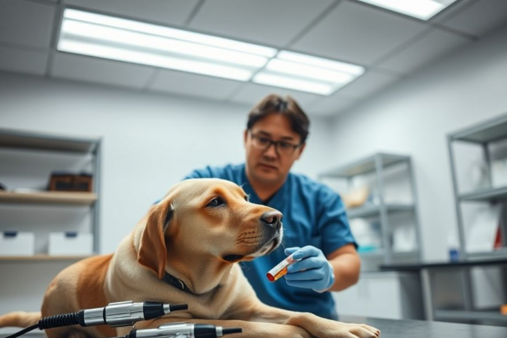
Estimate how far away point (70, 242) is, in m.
2.91
